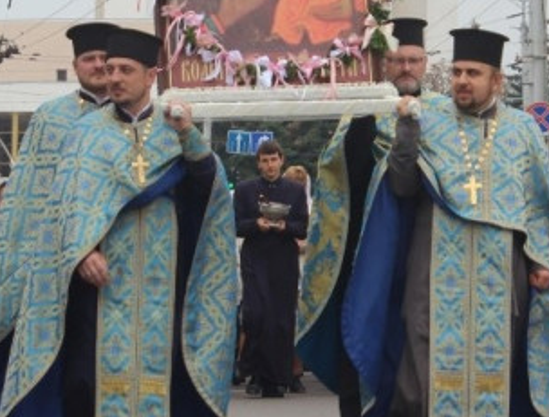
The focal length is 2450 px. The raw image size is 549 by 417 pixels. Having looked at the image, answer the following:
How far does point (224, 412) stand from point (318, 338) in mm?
856

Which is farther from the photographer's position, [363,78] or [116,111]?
[363,78]

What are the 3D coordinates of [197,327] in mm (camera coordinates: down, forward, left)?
(523, 10764, 337)

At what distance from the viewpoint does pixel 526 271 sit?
35.9 feet

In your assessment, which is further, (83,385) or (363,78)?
(363,78)

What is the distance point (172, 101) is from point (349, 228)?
4.59 ft

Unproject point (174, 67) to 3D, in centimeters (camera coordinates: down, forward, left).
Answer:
(-94, 1627, 67)

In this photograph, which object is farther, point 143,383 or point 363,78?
point 363,78

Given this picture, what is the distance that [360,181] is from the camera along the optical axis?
11364 millimetres

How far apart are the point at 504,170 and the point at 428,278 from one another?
1.96 feet

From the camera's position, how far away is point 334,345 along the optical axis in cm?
1151

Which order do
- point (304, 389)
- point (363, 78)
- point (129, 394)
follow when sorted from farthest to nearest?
point (304, 389)
point (363, 78)
point (129, 394)

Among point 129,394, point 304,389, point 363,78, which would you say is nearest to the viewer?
point 129,394

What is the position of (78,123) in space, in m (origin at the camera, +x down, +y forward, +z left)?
(-0.38, 10.82, 0.87)

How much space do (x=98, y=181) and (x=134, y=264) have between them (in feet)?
1.29

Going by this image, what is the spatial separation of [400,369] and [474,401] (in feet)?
1.40

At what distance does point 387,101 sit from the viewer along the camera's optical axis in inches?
417

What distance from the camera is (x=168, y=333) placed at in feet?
34.6

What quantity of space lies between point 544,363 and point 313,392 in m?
10.4

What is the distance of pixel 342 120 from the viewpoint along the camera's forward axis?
11248mm

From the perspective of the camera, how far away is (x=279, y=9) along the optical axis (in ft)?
53.3

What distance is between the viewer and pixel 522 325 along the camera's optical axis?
35.9ft

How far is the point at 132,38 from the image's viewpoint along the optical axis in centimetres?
1048
